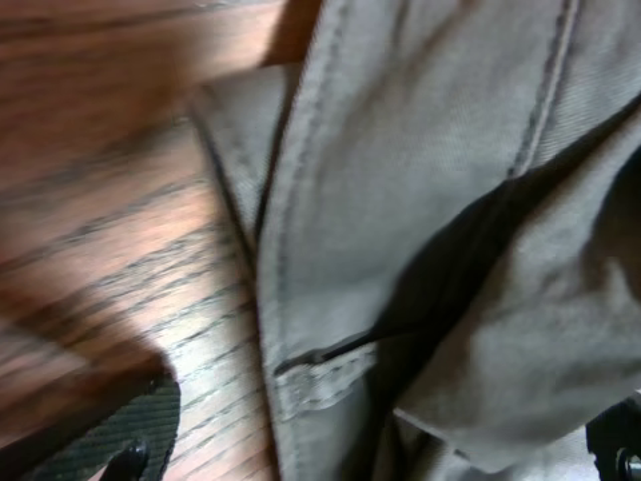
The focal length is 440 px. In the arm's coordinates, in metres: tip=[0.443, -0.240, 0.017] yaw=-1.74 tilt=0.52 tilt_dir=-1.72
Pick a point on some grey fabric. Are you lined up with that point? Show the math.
Grey fabric: pixel (525, 194)
Where the gripper would land: (353, 356)
Gap right in the image ≈ 0.039 m
Gap up in the image ≈ 0.039 m
Image right, in the arm's axes = (cos(yaw), sin(yaw)) = (cos(-1.74), sin(-1.74)) = (-0.168, -0.986)
Image up, in the arm's axes = (-sin(yaw), cos(yaw)) = (0.986, -0.168)
Move = gap right × image right + gap up × image up = 0.039 × (-0.168, -0.986) + 0.039 × (0.986, -0.168) = (0.032, -0.045) m
Target = tip + move = (0.443, -0.240) + (0.032, -0.045) = (0.475, -0.285) m
Distance to move = √(0.032² + (-0.045)²) = 0.055 m
Lined up (within 0.02 m)? 0.055 ≥ 0.02, so no
